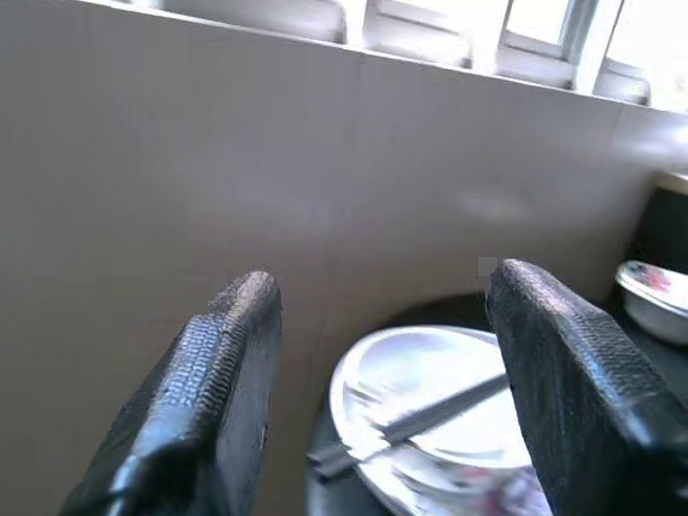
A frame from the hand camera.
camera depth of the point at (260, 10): 16.7 inches
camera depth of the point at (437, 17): 20.5 inches
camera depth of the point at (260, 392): 3.1 inches
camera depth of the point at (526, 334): 3.3 inches
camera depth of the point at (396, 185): 18.7 inches
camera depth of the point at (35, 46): 11.3 inches
